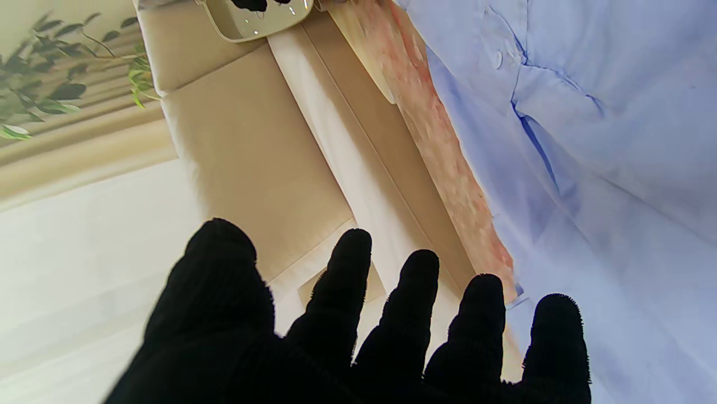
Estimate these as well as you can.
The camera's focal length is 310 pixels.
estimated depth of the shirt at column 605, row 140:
6.5 in.
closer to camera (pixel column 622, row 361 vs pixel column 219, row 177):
Pixel column 622, row 361.
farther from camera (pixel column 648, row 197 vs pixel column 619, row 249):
Pixel column 619, row 249.
